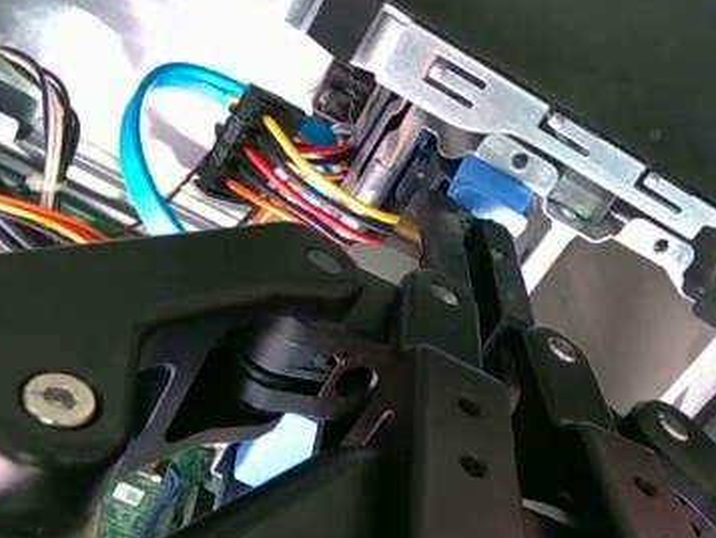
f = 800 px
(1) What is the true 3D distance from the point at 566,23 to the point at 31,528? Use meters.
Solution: Close to 0.108m.
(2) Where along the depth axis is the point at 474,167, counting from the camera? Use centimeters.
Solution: Somewhere near 15.8cm.
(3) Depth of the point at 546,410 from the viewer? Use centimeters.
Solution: Roughly 11.3cm from the viewpoint.
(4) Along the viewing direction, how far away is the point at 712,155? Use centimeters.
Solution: 13.9cm from the camera.
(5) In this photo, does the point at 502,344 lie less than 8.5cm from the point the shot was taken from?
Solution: Nope
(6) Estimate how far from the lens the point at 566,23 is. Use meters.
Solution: 0.131m.
